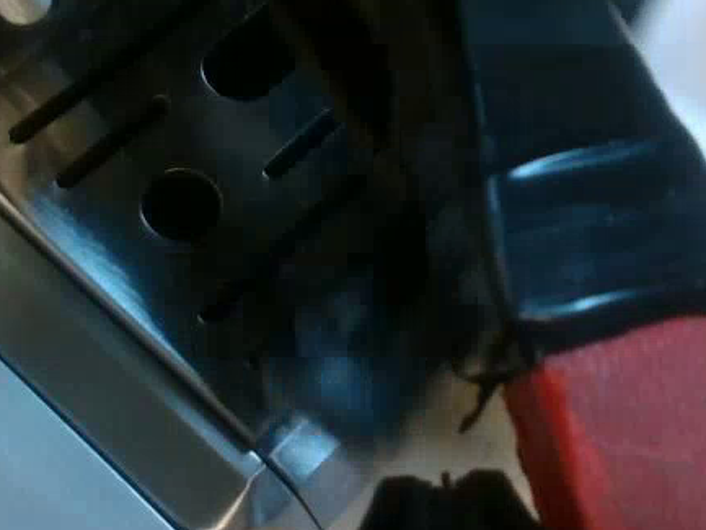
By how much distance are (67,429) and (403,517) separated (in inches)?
5.65

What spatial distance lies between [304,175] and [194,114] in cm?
3.1

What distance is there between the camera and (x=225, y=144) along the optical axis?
248 millimetres

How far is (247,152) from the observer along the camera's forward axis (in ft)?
0.812

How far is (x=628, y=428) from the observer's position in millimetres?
92

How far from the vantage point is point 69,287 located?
0.765 ft

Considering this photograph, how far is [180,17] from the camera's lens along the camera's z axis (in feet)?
0.852

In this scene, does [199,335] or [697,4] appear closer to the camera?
[199,335]

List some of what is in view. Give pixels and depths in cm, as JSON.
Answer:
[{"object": "espresso machine", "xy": [41, 468], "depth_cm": 22.3}]

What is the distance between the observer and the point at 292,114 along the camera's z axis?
0.252 m

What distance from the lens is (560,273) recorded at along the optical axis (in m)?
0.096

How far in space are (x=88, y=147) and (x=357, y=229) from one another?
0.067 meters

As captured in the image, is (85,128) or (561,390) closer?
(561,390)

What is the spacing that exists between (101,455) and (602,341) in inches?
6.25

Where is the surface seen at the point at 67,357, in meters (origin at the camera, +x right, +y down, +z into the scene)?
(-0.065, 0.021, 0.230)

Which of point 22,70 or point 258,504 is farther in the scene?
point 22,70

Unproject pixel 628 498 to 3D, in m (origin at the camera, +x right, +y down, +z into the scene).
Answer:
(0.026, 0.022, 0.089)

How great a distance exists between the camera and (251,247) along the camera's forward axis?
0.239m
